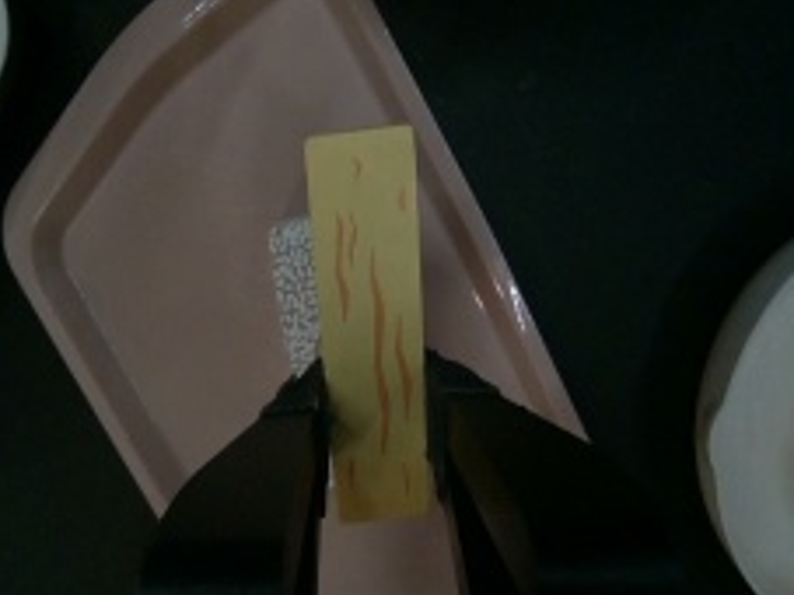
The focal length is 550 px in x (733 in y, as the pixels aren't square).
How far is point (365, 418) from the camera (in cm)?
12.9
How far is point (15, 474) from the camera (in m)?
0.22
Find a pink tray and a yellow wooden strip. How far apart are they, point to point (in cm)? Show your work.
Pink tray: at (138, 229), depth ≈ 20.1 cm
Yellow wooden strip: at (362, 187), depth ≈ 12.1 cm
Difference in the image plane ≈ 8.0 cm
Depth difference = 20.1 - 12.1 = 8.0 cm
Distance = √(difference in the image plane² + depth difference²) = √(8.0² + 8.0²) = 11.3 cm
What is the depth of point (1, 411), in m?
0.22
